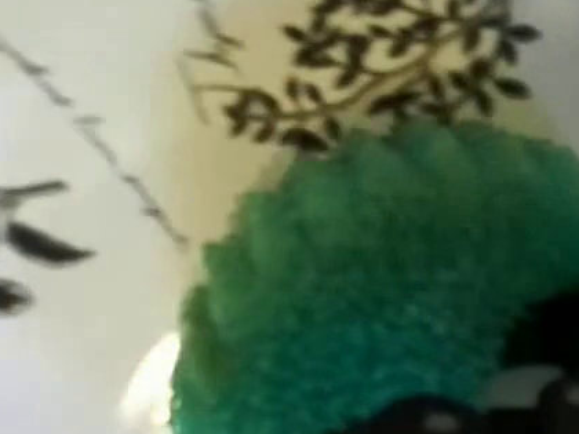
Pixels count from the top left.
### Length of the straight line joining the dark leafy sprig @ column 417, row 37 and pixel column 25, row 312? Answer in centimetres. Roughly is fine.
They're about 9 centimeters apart.

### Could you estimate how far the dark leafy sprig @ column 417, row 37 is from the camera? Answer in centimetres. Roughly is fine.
That's 17 centimeters.

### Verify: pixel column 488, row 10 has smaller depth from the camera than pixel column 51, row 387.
yes

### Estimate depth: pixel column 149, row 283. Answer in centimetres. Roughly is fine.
Its depth is about 19 centimeters.

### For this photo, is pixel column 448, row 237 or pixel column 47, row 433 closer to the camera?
Pixel column 448, row 237 is the nearer one.

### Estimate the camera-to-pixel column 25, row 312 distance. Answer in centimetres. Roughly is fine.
It's about 19 centimeters away.

